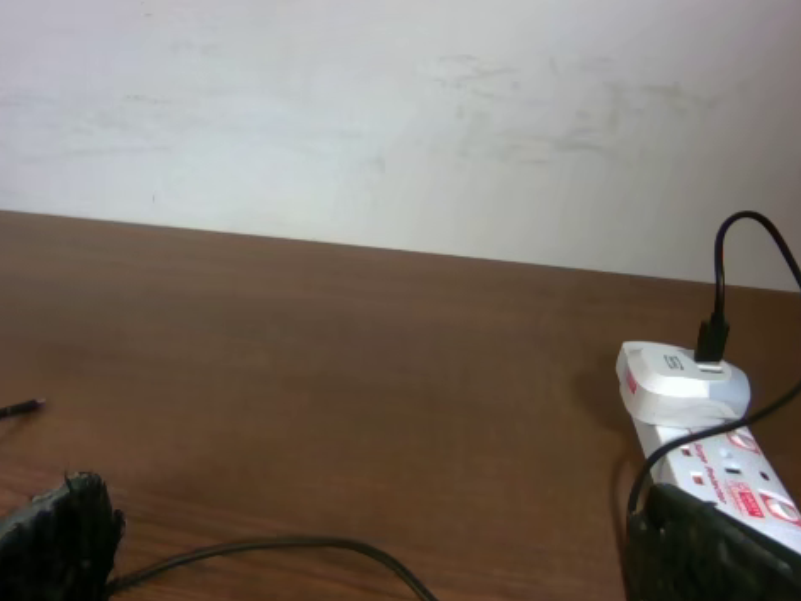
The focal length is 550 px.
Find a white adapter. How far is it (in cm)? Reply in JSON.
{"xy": [681, 393], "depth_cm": 33.1}
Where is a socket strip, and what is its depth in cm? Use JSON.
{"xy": [718, 467], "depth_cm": 31.1}
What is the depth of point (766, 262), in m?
0.578
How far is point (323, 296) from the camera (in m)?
0.531
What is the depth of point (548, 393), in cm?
41.4
